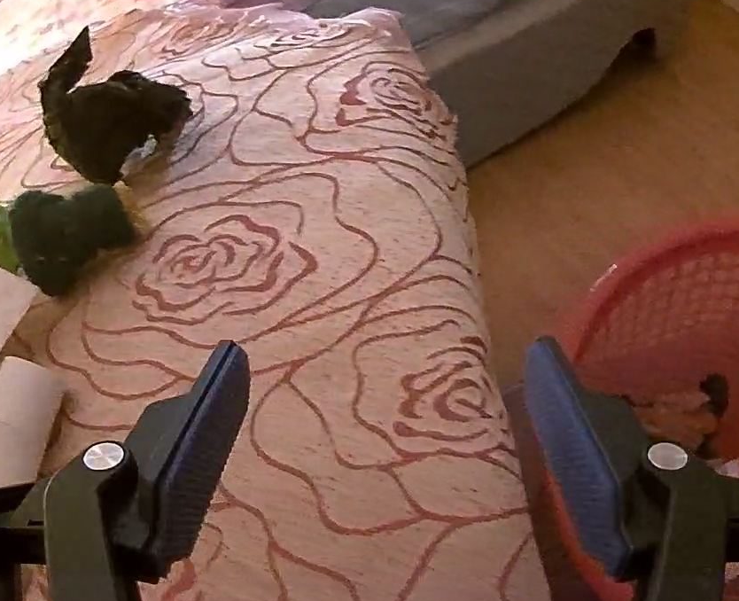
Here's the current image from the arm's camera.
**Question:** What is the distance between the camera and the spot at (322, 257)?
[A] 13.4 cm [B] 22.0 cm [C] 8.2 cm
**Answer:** B

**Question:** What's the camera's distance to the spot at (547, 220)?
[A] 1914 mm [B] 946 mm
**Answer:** B

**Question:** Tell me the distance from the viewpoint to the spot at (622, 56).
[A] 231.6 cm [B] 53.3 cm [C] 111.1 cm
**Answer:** C

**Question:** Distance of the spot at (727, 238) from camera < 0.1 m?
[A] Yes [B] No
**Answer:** B

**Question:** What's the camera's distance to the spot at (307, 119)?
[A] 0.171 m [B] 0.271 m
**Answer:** B

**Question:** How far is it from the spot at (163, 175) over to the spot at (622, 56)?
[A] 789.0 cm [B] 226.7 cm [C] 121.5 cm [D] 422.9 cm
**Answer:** C

